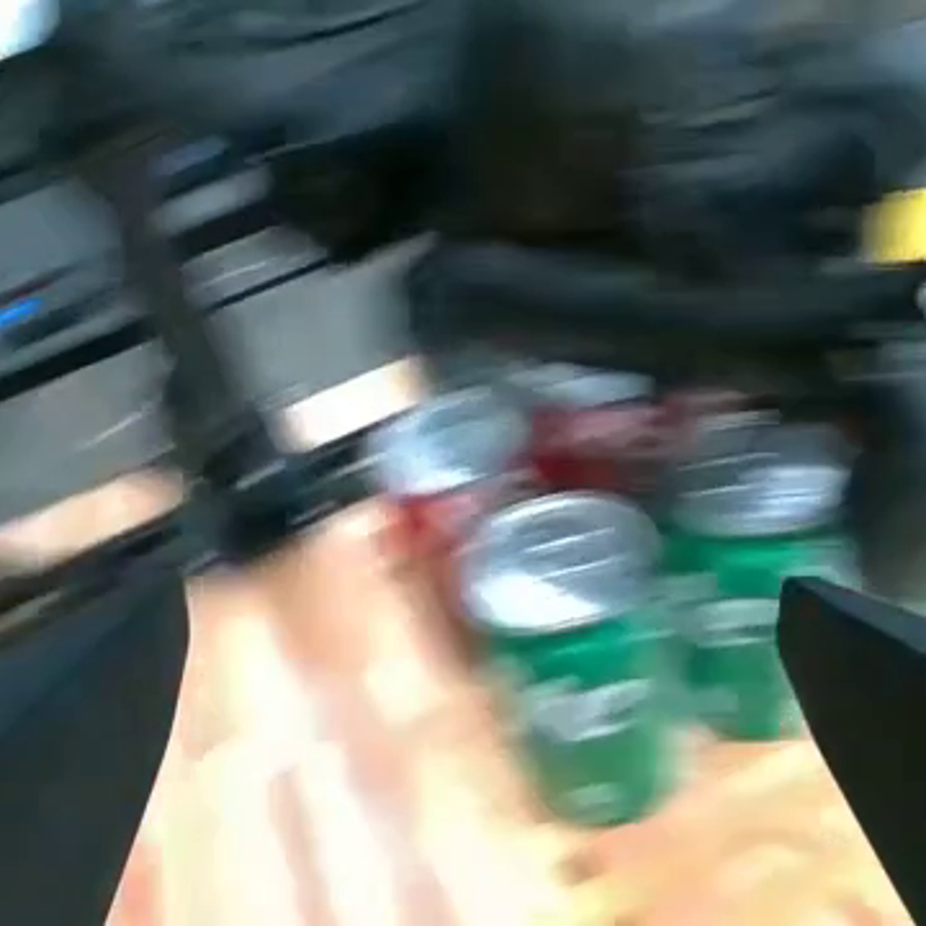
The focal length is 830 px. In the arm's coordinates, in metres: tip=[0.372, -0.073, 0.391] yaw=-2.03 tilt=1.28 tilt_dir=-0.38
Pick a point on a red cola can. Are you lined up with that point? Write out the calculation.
Red cola can: pixel (451, 451)
Where the gripper would land if lowered straight down: below the picture
Gap right in the picture: about -0.027 m
Gap up in the picture: about 0.171 m
Picture right, in the arm's axes = (cos(yaw), sin(yaw)) = (cos(-2.03), sin(-2.03)) = (-0.443, -0.896)
Picture up, in the arm's axes = (-sin(yaw), cos(yaw)) = (0.896, -0.443)
Move = gap right * picture right + gap up * picture up = -0.027 * (-0.443, -0.896) + 0.171 * (0.896, -0.443) = (0.165, -0.052) m
Goal = tip + move = (0.372, -0.073) + (0.165, -0.052) = (0.537, -0.125) m
Length of the move = sqrt(0.165^2 + (-0.052)^2) = 0.173 m
Lined up (within 0.02 m)? 0.173 >= 0.02, so no
